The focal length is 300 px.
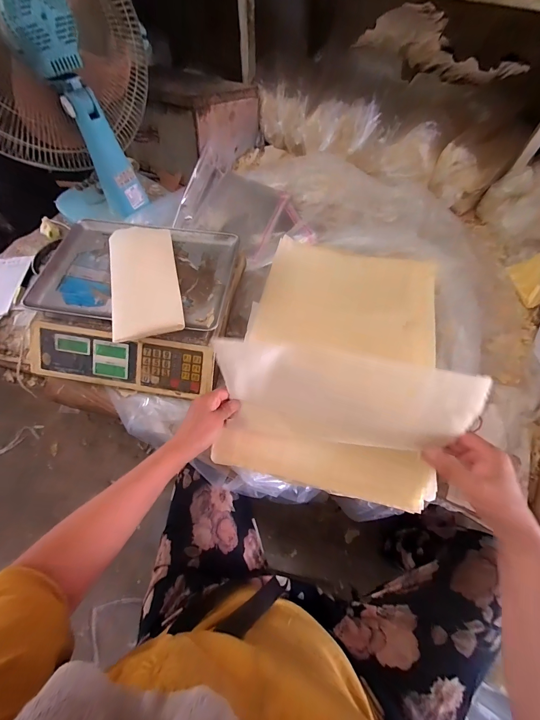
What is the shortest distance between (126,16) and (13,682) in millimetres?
991

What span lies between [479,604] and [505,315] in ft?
1.756

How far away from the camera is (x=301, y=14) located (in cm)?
95.7

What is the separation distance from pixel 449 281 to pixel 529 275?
0.189 metres

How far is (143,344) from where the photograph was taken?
1.695 ft

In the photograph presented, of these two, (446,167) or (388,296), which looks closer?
(388,296)

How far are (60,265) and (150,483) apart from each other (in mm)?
438

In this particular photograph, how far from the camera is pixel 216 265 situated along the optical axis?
569mm

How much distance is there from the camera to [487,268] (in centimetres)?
69.9

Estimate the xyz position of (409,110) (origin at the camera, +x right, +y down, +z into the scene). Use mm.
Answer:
(362, -645, 779)

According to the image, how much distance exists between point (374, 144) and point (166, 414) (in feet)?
2.795

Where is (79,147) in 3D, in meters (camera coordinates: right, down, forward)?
(-0.442, -0.495, 0.700)

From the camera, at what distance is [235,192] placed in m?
0.810

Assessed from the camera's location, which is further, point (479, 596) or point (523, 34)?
point (523, 34)

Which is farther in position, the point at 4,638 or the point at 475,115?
the point at 475,115

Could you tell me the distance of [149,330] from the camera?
0.469 m

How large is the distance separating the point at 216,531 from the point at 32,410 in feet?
2.998

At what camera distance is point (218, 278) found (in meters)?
0.549

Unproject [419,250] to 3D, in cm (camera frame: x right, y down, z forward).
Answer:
(34.0, -24.9, 68.2)

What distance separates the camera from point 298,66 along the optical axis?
834mm

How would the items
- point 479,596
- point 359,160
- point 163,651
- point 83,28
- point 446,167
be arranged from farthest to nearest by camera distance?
1. point 359,160
2. point 446,167
3. point 83,28
4. point 479,596
5. point 163,651

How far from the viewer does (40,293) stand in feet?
1.702

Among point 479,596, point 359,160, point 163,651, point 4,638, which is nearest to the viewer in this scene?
point 4,638
